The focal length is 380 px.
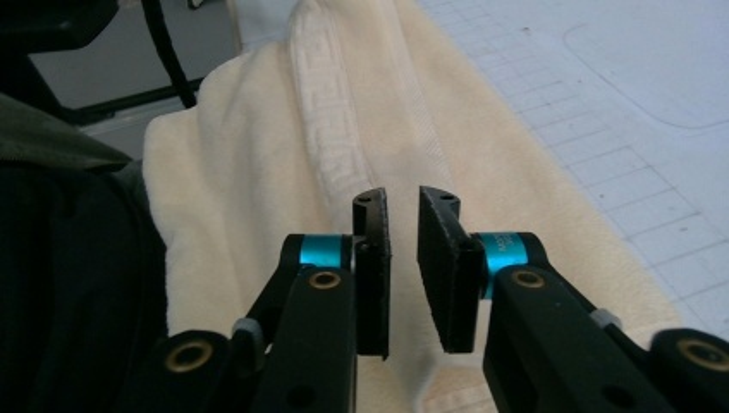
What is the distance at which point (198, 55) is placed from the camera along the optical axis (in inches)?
54.59

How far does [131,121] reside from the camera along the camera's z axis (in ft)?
4.269

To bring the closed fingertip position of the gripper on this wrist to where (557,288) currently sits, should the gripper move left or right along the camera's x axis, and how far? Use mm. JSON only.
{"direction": "right", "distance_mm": 26}

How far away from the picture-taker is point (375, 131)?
0.255 metres

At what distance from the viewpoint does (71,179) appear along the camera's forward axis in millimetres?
296

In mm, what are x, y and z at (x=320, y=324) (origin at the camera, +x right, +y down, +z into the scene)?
(-7, 18, 58)

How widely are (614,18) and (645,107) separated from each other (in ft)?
0.417

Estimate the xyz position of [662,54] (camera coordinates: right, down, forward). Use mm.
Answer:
(245, -124, 304)

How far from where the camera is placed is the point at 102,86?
54.39 inches

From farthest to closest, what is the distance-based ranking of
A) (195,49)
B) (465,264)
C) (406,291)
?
(195,49) > (406,291) > (465,264)

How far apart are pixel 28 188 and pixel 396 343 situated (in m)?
0.280

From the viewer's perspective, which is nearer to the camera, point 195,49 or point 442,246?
point 442,246

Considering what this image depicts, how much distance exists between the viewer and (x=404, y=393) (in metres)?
0.170

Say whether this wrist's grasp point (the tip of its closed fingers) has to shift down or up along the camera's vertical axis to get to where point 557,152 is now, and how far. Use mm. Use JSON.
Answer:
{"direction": "up", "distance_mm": 43}

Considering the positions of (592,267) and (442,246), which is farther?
(592,267)

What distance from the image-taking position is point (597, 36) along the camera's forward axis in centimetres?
32.7

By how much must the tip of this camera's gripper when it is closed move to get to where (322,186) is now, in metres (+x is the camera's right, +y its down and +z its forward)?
(-0.035, -0.019, 0.120)

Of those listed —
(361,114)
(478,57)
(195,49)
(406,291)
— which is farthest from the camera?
(195,49)

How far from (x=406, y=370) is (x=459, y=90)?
0.705 ft

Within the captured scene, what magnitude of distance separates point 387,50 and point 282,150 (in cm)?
11.7

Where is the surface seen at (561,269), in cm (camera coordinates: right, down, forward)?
(10.7, 3.4, 20.1)

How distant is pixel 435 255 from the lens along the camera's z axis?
0.094 meters

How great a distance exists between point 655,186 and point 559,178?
5.6 cm

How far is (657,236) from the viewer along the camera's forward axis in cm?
21.0

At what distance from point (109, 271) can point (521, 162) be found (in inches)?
11.40

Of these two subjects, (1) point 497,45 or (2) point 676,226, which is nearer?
(2) point 676,226

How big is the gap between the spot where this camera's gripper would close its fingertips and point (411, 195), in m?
0.115
